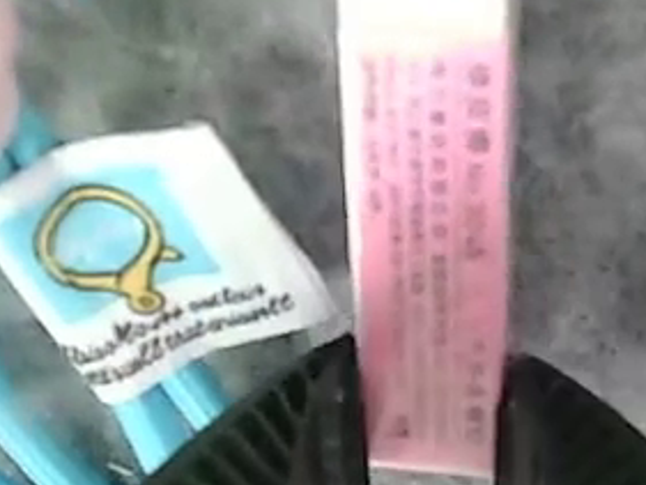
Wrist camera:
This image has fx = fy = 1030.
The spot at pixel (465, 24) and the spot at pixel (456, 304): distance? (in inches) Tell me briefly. Around 1.3 inches, point to point.
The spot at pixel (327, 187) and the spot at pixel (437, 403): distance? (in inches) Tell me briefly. Around 1.1 inches, point to point.
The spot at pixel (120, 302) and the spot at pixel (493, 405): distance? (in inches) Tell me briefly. Around 1.7 inches, point to point.
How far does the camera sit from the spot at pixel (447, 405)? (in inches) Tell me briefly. Roughly 4.6 inches.
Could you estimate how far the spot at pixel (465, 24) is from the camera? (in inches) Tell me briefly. About 3.7 inches.
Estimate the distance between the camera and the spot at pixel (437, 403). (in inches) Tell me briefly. Roughly 4.6 inches from the viewpoint.
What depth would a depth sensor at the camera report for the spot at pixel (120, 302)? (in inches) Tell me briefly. Somewhere near 4.6 inches.
